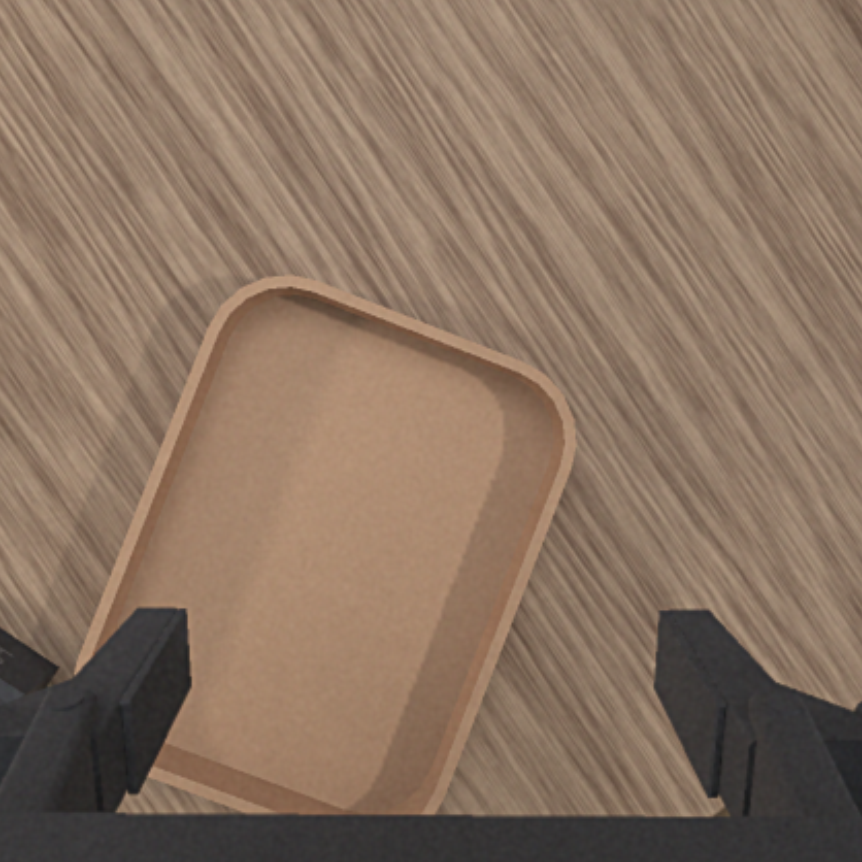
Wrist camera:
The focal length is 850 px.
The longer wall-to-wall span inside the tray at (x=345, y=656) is 17.6 centimeters.
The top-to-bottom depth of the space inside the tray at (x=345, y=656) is 2.0 centimeters.
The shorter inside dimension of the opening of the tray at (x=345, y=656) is 13.0 centimeters.
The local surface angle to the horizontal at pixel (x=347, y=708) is 0 degrees.
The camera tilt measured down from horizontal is 87 degrees.
